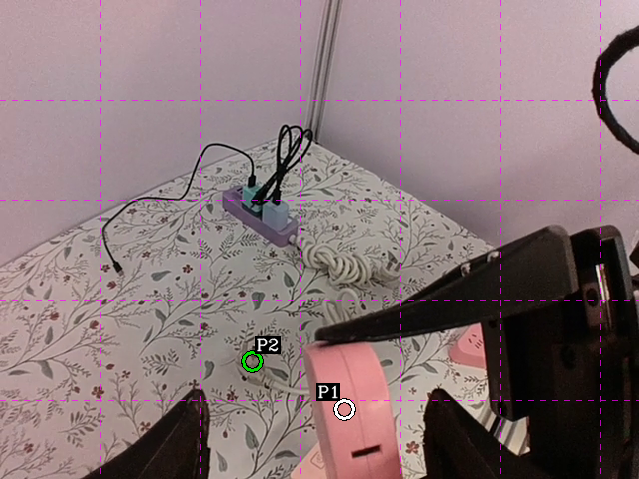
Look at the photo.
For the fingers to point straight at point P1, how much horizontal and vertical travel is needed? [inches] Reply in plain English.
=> It needs 0.3 inches to the right and 0.7 inches up.
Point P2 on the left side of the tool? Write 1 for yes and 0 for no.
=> 1
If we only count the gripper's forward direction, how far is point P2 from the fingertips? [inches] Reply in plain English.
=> Point P2: 8.8 inches.
